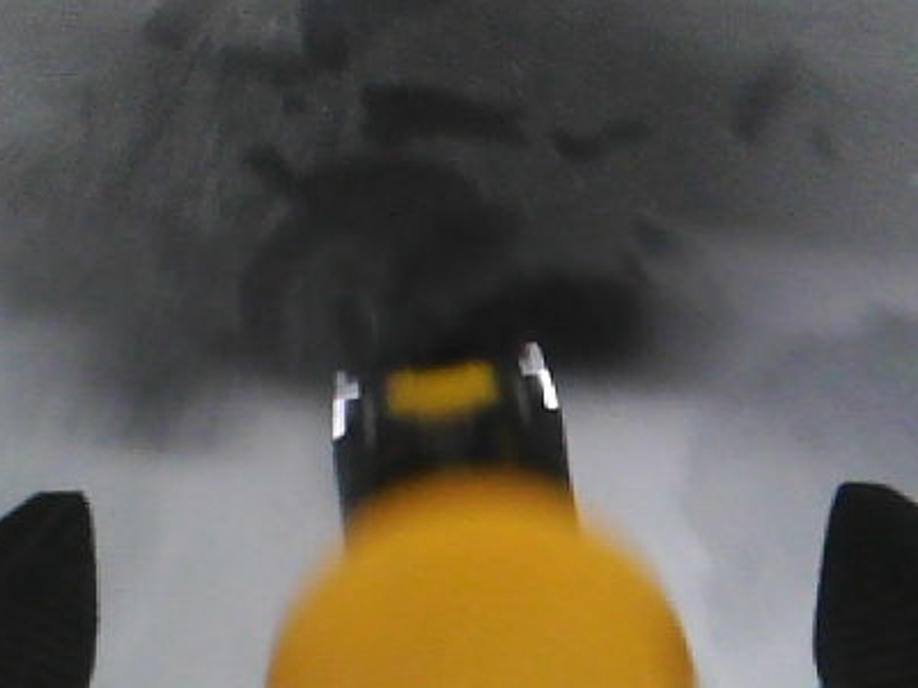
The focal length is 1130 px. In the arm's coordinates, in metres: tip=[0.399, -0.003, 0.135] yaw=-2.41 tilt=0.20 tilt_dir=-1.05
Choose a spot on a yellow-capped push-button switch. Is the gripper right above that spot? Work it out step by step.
Yellow-capped push-button switch: at (483, 668)
Where the gripper would land: (460, 571)
Offset right in the picture ≈ 0.001 m
Offset up in the picture ≈ -0.001 m
Picture right, in the arm's axes = (cos(yaw), sin(yaw)) = (cos(-2.41), sin(-2.41)) = (-0.744, -0.668)
Picture up, in the arm's axes = (-sin(yaw), cos(yaw)) = (0.668, -0.744)
Move = offset right × picture right + offset up × picture up = 0.001 × (-0.744, -0.668) + (-0.001) × (0.668, -0.744) = (-0.001, 0.000) m
Goal = tip + move = (0.399, -0.003) + (-0.001, 0.000) = (0.398, -0.003) m
Distance to move = √((-0.001)² + 0.000²) = 0.001 m
Lined up (within 0.02 m)? 0.001 < 0.02, so yes
